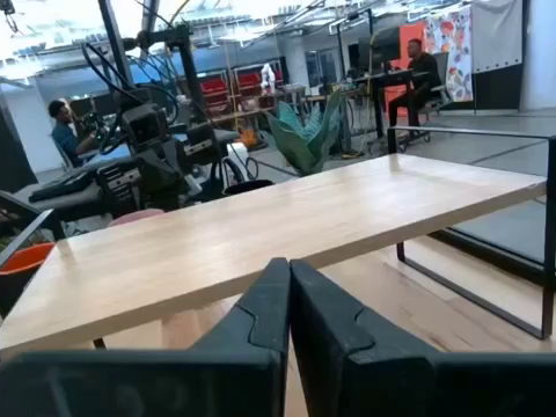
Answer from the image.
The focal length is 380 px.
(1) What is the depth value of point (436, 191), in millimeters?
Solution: 343mm.
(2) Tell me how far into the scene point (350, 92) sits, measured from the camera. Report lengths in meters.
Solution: 3.725m.
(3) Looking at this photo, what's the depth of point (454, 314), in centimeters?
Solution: 39.8cm.
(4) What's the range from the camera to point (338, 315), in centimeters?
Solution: 7.2cm.
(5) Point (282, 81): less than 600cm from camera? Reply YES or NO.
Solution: YES.
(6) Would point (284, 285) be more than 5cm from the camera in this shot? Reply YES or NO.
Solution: YES.
